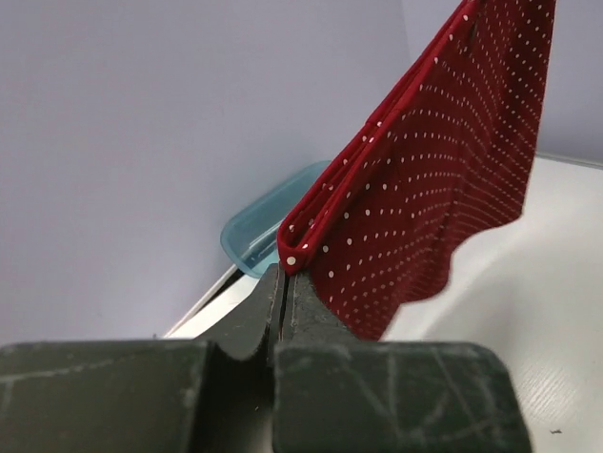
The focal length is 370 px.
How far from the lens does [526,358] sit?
1.712 ft

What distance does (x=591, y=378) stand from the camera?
47.9cm

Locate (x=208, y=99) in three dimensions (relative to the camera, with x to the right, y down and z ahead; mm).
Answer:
(-195, -264, 780)

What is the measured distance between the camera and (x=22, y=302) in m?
0.687

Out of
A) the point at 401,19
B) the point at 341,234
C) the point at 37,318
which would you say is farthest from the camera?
the point at 401,19

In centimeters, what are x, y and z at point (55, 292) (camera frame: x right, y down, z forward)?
(-47.7, 12.8, 71.7)

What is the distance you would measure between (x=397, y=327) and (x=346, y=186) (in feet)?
1.763

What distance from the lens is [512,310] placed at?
1.908ft

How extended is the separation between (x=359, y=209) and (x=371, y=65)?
0.923 metres

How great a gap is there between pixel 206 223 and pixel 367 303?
743mm

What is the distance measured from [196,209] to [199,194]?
0.036m

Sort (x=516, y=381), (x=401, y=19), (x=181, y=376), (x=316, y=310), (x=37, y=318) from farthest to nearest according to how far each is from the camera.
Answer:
1. (x=401, y=19)
2. (x=37, y=318)
3. (x=516, y=381)
4. (x=316, y=310)
5. (x=181, y=376)

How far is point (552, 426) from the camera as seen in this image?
1.485 ft

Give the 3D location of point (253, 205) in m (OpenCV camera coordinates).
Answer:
(-0.119, -0.052, 0.938)

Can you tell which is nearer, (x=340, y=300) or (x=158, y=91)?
(x=340, y=300)

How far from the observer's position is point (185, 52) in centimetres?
72.4

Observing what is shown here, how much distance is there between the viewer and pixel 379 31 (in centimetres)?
93.6

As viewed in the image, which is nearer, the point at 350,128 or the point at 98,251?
the point at 98,251

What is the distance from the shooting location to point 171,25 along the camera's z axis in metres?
0.693

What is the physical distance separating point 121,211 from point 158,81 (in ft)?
0.866

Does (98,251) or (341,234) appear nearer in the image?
(341,234)

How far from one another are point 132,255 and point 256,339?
79.8 centimetres

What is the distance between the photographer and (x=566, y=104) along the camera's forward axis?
789 millimetres
